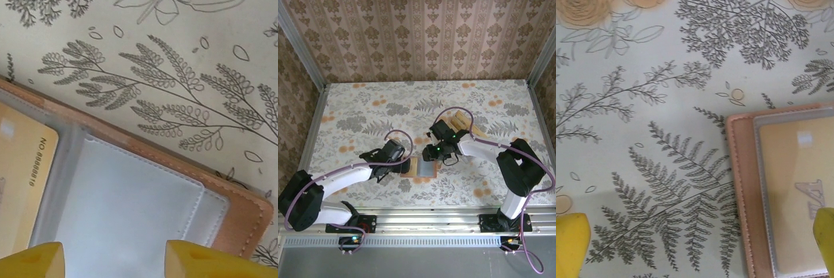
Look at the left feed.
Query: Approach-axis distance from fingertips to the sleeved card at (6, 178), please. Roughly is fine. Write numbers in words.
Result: Six centimetres
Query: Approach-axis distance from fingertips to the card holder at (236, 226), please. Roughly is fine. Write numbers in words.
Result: Two centimetres
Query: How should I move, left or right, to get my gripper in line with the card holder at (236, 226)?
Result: Right
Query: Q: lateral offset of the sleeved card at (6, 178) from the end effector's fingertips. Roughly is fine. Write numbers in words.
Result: Left: five centimetres
